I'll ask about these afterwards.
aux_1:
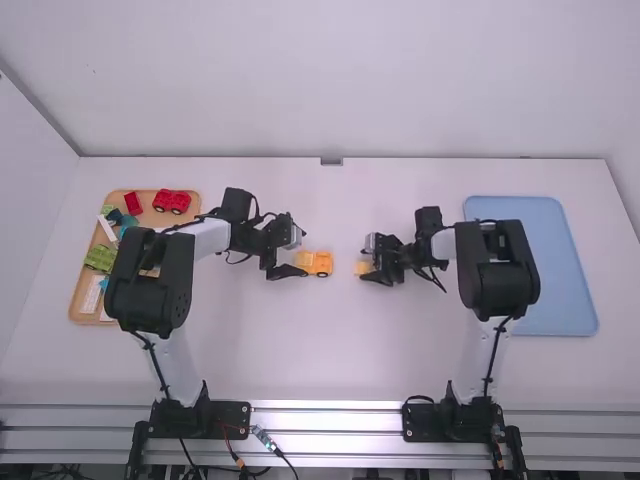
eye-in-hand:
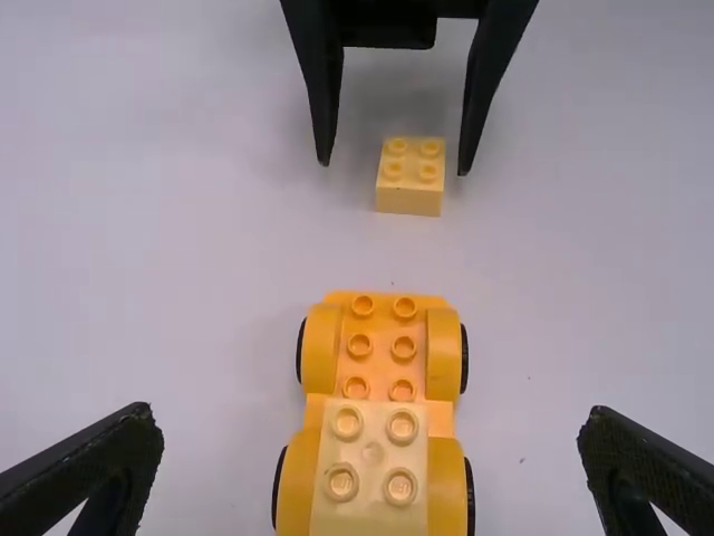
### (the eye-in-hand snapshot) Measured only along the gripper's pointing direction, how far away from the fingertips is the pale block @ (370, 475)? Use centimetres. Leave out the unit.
1.4

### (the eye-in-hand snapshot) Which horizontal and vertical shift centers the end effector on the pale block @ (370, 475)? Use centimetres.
right: 0.1, down: 3.1

